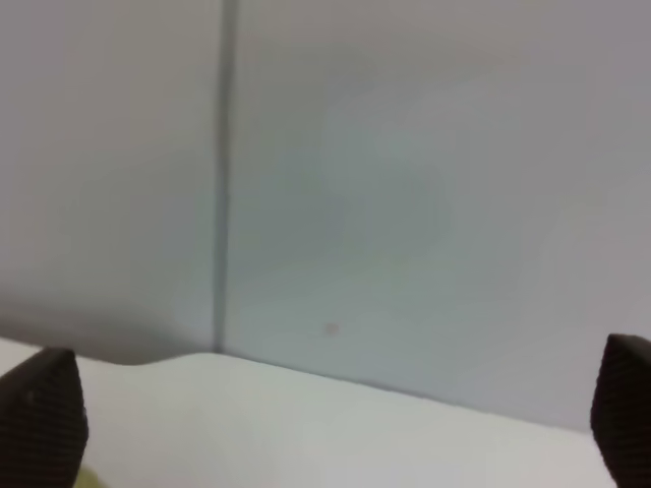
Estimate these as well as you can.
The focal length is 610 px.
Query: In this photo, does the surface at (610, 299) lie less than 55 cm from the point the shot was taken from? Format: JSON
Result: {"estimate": true}
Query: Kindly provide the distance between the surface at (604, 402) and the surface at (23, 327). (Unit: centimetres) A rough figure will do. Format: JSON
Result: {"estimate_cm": 41}
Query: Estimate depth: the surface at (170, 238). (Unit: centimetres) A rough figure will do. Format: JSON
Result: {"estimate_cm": 35}
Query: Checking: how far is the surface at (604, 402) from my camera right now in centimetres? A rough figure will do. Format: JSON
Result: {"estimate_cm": 12}
